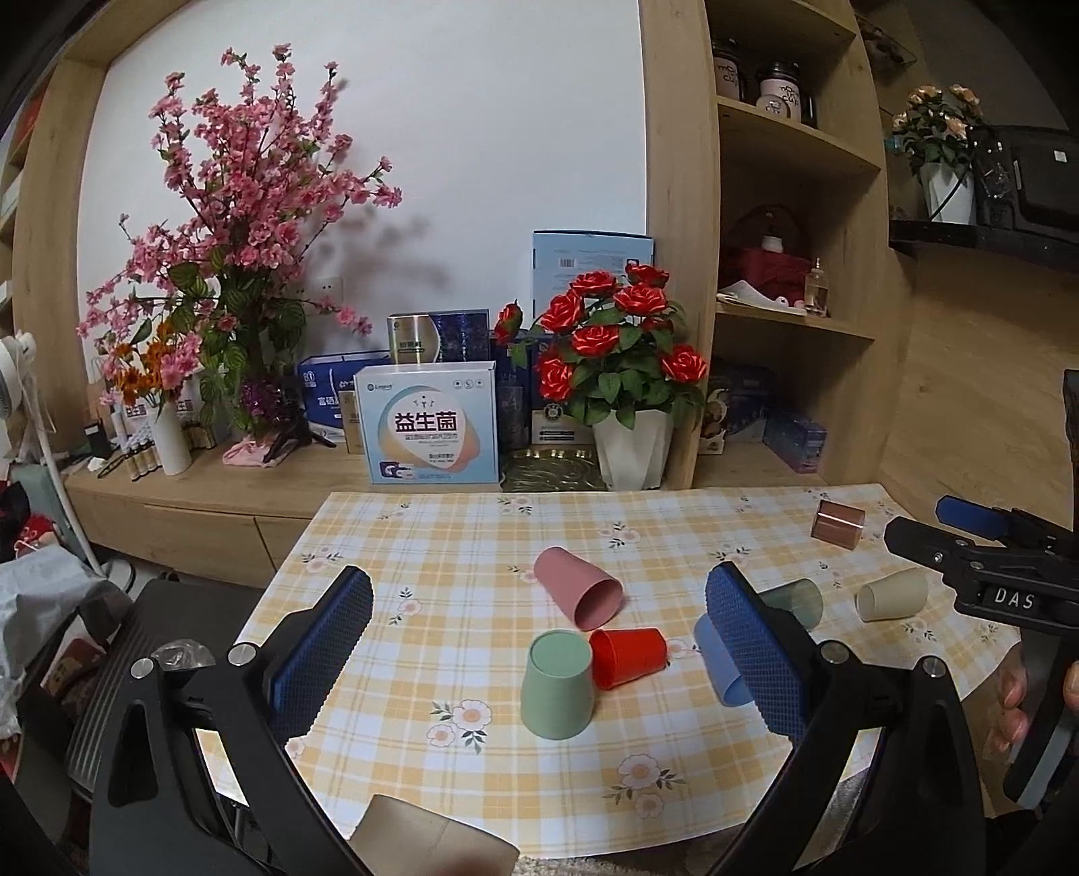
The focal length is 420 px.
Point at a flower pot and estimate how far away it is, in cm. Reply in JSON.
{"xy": [631, 454], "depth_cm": 74.0}
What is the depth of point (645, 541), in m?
0.616
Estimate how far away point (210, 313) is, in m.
0.691
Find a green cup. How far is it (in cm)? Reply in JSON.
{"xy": [556, 691], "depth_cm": 29.5}
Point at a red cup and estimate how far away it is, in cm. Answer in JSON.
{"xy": [624, 655], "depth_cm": 35.9}
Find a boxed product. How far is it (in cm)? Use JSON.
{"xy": [425, 418], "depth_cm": 77.1}
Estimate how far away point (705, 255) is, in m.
0.592
